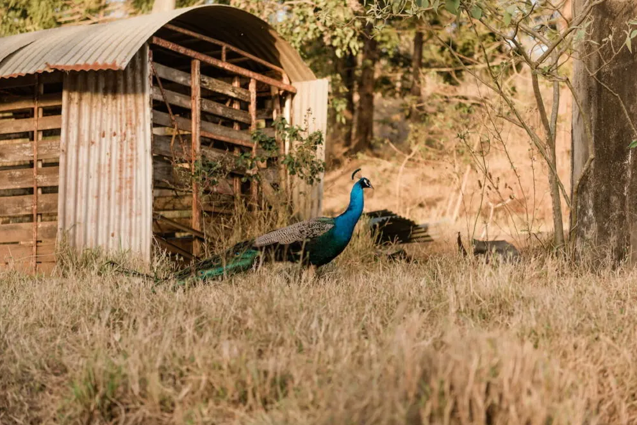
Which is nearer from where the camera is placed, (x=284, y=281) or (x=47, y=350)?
(x=47, y=350)

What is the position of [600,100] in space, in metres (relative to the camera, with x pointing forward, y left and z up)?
(8.07, -3.13, 1.24)

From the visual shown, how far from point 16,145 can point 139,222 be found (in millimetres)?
2313

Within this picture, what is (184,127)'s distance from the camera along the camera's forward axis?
35.1ft

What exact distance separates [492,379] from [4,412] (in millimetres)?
2835

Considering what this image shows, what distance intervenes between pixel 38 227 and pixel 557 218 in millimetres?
6696

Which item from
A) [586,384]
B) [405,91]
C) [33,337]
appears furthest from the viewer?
[405,91]

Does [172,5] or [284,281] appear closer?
[284,281]

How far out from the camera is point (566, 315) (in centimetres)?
496

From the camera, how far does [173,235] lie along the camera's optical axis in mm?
12829

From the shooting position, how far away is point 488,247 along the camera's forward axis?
28.1ft

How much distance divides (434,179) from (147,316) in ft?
59.6

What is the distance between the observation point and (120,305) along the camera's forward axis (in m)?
5.62

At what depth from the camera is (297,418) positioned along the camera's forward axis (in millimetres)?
3626

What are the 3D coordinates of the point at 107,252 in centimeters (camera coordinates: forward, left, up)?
(938, 272, -51)

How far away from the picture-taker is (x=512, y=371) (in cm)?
352

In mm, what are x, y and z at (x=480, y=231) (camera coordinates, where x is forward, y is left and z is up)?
(15472, -3451, -410)

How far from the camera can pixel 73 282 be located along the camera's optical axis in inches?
272

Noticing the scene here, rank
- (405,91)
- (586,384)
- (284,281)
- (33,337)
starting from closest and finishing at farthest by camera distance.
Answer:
1. (586,384)
2. (33,337)
3. (284,281)
4. (405,91)

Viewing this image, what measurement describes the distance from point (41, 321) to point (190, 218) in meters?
7.29

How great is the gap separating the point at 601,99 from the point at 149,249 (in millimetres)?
5746

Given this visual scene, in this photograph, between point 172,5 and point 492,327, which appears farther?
point 172,5

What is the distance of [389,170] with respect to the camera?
22.6 metres
